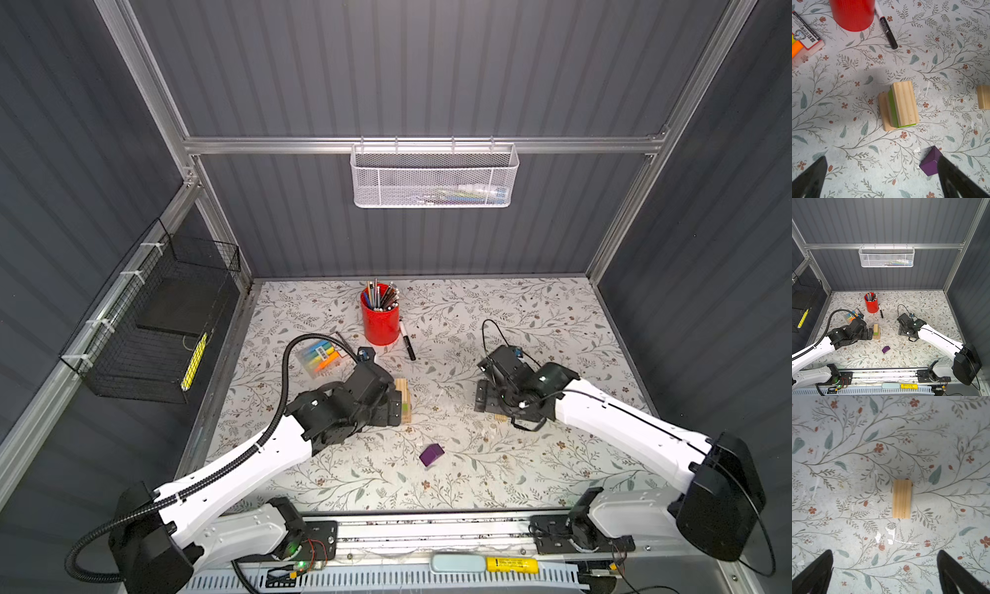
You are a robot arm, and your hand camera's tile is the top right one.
Aligning the fingers with the tower at (903,104), as seen in the wrist camera, takes a vertical move of 0.009 metres up.
To reach the tower at (903,104), the hand has to go right.
Counting only the direction the gripper points, the tower at (903,104) is ahead of the jaw tips by 0.078 metres.
